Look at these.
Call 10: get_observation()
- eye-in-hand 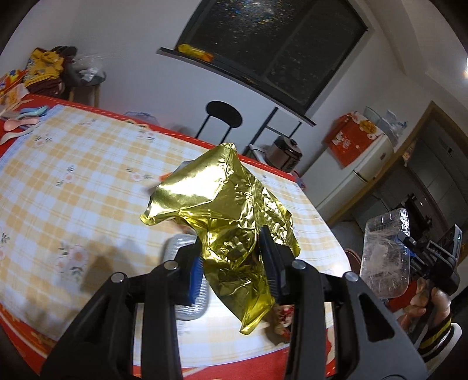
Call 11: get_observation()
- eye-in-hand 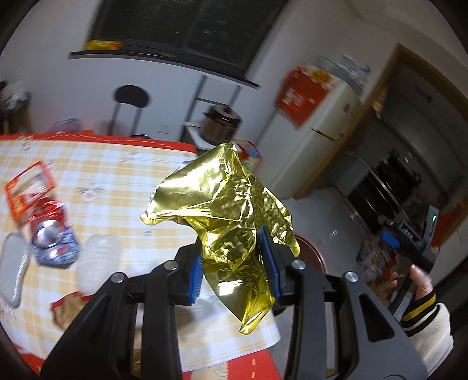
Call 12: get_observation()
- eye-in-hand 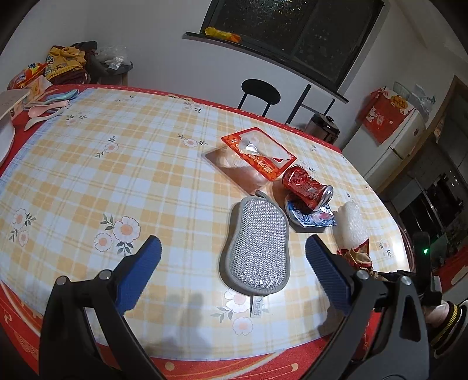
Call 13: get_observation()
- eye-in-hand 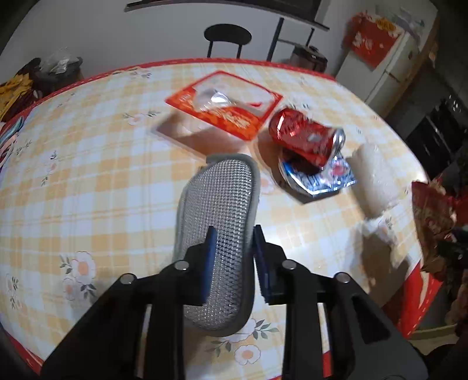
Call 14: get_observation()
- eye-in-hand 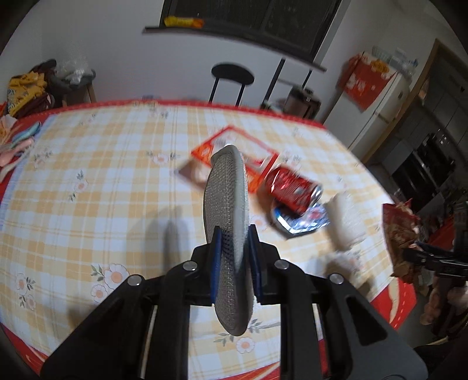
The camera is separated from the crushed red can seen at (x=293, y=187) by 12.5 inches.
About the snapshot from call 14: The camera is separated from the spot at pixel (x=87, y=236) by 7.7 inches.
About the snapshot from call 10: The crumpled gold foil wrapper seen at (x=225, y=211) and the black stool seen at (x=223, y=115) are 41.0 inches apart.
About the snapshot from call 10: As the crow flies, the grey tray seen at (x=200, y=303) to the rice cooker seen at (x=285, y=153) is 52.1 inches.
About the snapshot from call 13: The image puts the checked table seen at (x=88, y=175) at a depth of 7.2 inches.
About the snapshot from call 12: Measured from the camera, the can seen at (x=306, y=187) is 13.2 inches away.
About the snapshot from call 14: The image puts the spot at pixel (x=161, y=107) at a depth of 17.4 inches.
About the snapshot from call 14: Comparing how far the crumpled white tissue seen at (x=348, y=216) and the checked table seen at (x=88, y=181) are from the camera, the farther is the crumpled white tissue.
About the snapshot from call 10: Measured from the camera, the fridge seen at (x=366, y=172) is 58.9 inches away.
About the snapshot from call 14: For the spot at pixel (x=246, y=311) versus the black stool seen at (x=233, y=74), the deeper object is the black stool seen at (x=233, y=74).
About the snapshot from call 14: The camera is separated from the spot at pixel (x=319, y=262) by 11.1 inches.
